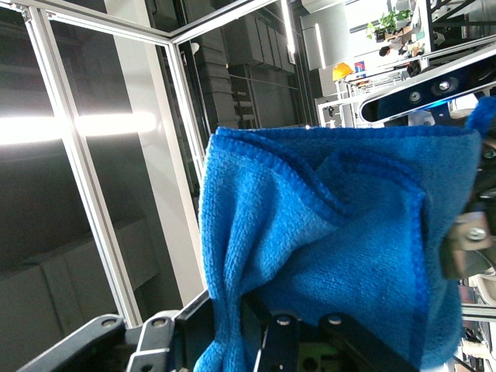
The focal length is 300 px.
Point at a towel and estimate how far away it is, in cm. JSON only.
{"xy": [322, 220], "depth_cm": 11.3}
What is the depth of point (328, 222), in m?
0.113
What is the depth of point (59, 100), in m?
0.779
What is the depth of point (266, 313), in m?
0.118
